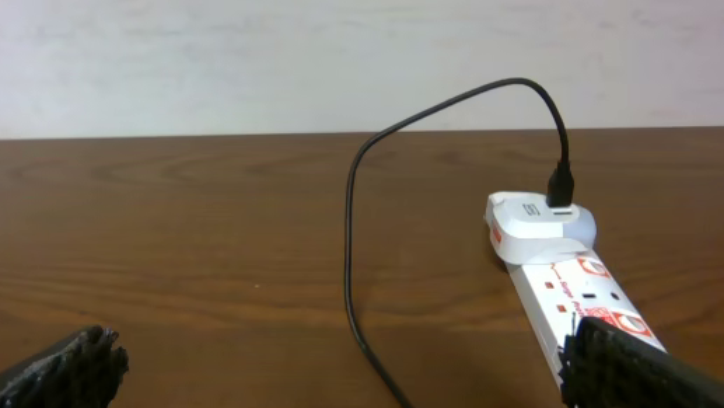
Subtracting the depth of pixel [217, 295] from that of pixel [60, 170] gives 0.195m.
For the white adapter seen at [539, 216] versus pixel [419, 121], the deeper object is pixel [419, 121].
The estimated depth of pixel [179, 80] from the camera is 0.564m.
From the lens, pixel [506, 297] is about 0.340m away.
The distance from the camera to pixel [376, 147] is 0.561m.
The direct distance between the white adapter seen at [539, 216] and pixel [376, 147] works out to 0.263m.
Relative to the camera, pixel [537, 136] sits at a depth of 0.567m.
